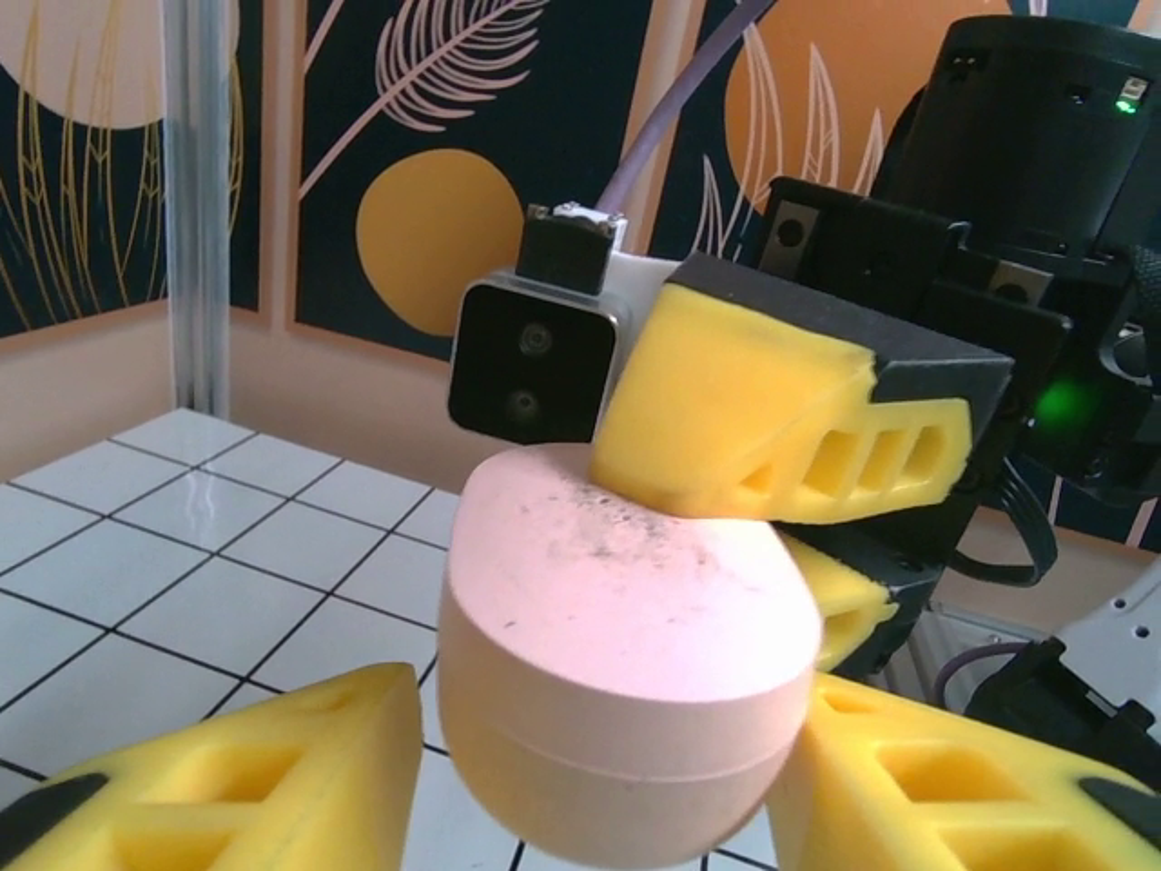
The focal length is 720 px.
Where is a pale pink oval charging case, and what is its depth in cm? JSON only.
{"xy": [630, 648], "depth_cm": 6.7}
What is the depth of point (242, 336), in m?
0.781
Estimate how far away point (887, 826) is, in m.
0.058
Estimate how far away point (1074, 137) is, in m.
0.175
